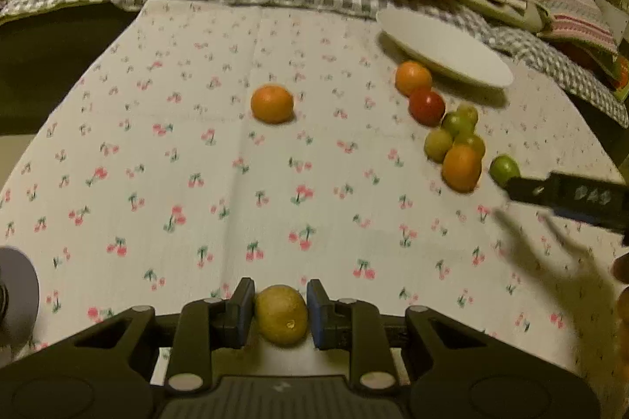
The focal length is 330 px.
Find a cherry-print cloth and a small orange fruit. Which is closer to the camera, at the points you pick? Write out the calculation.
Cherry-print cloth: at (152, 193), depth ≈ 21.3 cm
Small orange fruit: at (272, 102), depth ≈ 25.8 cm
Comparison: 21.3 < 25.8
Closer to the camera: cherry-print cloth
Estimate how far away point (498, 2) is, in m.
0.540
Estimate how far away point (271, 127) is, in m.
0.267
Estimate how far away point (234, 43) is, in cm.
35.7
